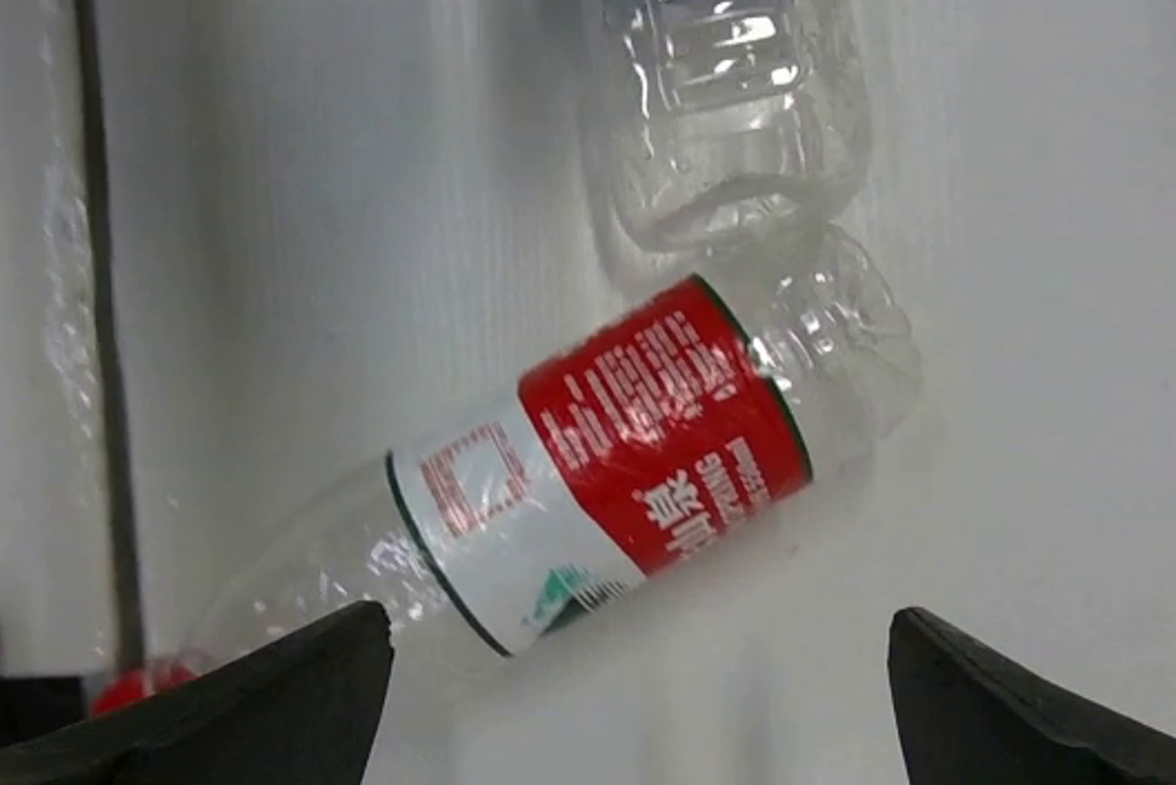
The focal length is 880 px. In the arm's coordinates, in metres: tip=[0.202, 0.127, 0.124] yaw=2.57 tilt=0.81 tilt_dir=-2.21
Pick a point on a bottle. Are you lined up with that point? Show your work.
Bottle: pixel (730, 118)
Spot straight below the gripper: (626, 580)
Error right in the image: about 0.031 m
Error up in the image: about 0.128 m
Image right, in the arm's axes = (cos(yaw), sin(yaw)) = (cos(2.57), sin(2.57)) = (-0.841, 0.541)
Image up, in the arm's axes = (-sin(yaw), cos(yaw)) = (-0.541, -0.841)
Move = error right * image right + error up * image up = 0.031 * (-0.841, 0.541) + 0.128 * (-0.541, -0.841) = (-0.095, -0.091) m
Goal = tip + move = (0.202, 0.127) + (-0.095, -0.091) = (0.107, 0.036) m
Length of the move = sqrt((-0.095)^2 + (-0.091)^2) = 0.132 m
Lined up (within 0.02 m)? 0.132 >= 0.02, so no
